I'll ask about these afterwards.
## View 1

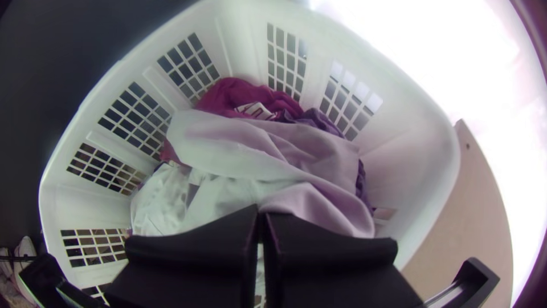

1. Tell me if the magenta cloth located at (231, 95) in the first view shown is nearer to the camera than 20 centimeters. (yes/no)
no
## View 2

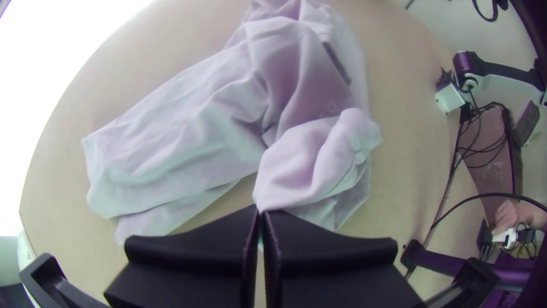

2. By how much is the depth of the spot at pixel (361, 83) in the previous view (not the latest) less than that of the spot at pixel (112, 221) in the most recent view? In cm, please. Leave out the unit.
2.9
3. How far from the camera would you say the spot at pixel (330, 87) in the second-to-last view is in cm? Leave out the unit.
24.3
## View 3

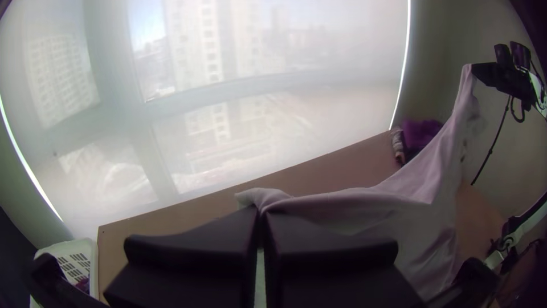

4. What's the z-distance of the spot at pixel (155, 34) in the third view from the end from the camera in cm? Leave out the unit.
22.4
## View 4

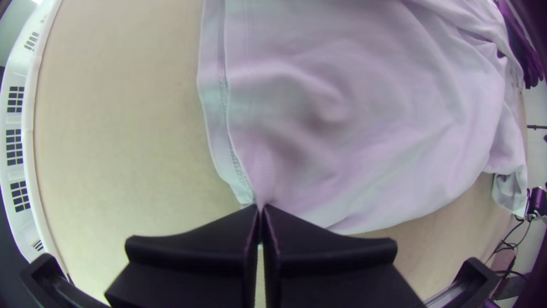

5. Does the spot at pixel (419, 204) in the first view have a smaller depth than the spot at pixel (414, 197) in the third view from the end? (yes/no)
yes
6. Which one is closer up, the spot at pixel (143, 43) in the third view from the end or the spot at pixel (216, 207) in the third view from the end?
spot at pixel (216, 207) in the third view from the end
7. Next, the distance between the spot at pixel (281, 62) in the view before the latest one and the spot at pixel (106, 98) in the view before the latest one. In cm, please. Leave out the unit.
56.0
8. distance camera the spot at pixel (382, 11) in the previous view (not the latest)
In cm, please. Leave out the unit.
57.9
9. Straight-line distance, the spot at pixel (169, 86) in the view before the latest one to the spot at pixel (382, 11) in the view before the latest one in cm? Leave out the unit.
95.7
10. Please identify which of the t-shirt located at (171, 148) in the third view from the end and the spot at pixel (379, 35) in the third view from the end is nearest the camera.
t-shirt located at (171, 148) in the third view from the end
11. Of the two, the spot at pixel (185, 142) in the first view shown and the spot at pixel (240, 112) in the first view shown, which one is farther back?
spot at pixel (240, 112) in the first view shown
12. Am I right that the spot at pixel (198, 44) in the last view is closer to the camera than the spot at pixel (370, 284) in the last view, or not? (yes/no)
no
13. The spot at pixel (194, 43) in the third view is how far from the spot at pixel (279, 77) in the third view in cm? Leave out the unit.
30.2
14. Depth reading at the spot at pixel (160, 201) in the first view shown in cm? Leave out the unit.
31.4
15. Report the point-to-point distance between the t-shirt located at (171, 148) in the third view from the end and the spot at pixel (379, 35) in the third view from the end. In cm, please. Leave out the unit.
44.4
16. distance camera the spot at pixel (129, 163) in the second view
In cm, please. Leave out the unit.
20.2
